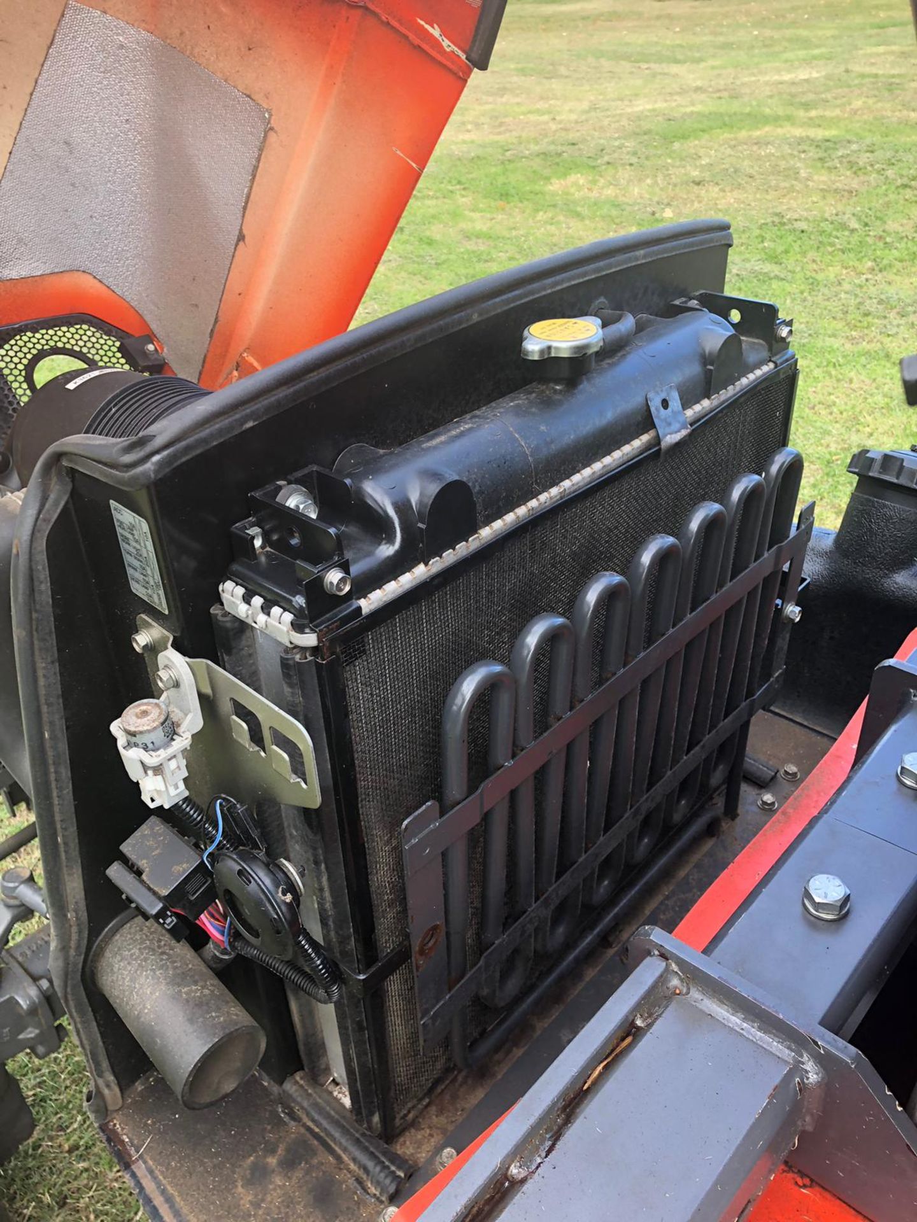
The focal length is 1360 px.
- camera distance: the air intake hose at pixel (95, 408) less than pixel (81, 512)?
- No.
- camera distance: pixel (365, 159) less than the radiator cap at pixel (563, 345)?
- No.
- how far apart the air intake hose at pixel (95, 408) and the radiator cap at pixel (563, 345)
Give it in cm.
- Approximately 35.6 cm.
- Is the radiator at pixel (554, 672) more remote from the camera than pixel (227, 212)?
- No.
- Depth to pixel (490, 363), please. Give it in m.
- Approximately 0.971 m.
